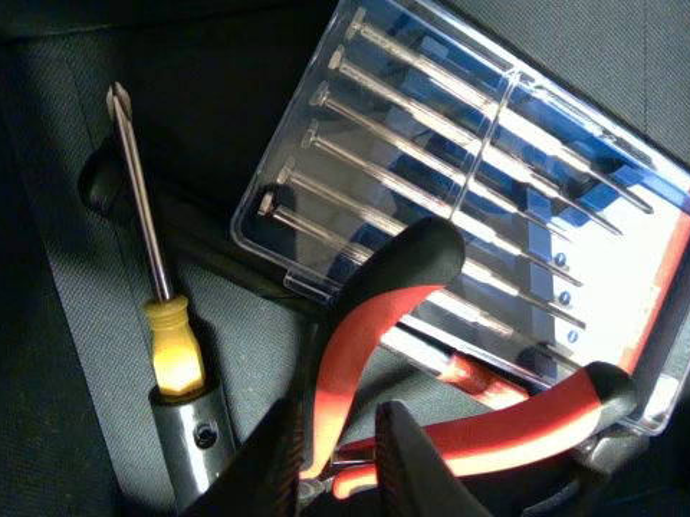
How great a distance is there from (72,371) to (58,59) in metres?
0.077

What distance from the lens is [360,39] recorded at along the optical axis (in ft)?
0.343

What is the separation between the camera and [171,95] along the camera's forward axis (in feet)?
0.371

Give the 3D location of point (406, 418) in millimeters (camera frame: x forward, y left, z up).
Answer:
(83, -11, -29)

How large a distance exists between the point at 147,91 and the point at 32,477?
9.0cm

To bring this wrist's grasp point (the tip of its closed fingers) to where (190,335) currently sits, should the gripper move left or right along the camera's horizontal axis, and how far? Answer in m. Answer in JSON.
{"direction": "left", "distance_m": 0.036}

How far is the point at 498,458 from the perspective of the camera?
99 millimetres

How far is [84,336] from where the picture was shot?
12.2 cm

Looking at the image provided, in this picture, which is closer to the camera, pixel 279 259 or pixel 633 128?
pixel 279 259

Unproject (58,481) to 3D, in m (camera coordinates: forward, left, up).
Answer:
(0.105, 0.065, -0.051)

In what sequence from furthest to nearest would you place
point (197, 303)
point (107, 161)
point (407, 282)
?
point (197, 303) → point (107, 161) → point (407, 282)

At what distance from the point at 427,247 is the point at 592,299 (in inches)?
3.20

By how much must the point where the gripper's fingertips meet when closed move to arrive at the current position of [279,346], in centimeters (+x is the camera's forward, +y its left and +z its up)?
(3.5, 1.7, 0.9)

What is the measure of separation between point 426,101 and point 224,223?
5.6 cm

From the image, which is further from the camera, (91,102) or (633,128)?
(633,128)

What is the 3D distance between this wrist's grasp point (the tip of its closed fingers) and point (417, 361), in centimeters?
3.3

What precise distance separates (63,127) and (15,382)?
0.196 ft

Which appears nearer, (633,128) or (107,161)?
(107,161)

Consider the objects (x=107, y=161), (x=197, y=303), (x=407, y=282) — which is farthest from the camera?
(x=197, y=303)

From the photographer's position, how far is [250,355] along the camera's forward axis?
0.425ft

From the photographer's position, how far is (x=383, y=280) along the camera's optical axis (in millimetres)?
78

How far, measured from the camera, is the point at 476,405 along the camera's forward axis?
0.145 metres

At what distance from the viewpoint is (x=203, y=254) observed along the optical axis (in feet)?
0.366

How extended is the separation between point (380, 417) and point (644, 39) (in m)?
0.127

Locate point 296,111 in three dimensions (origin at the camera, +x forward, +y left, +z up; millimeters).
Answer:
(103, 11, 33)

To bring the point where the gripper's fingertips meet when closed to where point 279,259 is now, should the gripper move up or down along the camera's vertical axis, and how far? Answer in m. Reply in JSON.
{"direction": "up", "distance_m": 0.034}

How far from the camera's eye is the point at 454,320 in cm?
12.3
